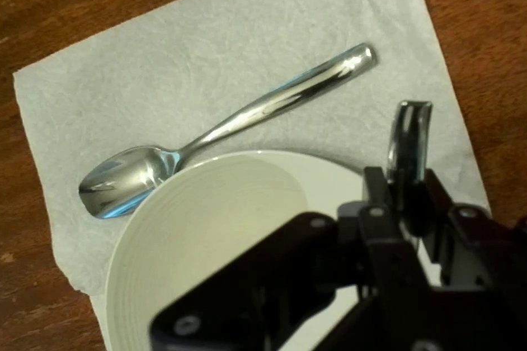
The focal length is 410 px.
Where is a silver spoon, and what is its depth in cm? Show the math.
Position in the image: (274, 102)
Edges: (85, 206), (330, 59)
Size in the image = √((330 - 85)² + (206 - 59)²) = 286 px
True size ≈ 18.3 cm
Distance from the camera = focal length · true size / size in the image = 410 · 18.3 / 286 = 26.2 cm
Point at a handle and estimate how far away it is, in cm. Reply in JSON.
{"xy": [410, 136], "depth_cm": 16.1}
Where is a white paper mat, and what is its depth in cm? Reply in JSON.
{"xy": [213, 55], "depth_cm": 26.3}
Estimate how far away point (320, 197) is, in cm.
24.1
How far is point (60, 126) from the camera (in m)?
0.283
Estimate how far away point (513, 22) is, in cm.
23.2
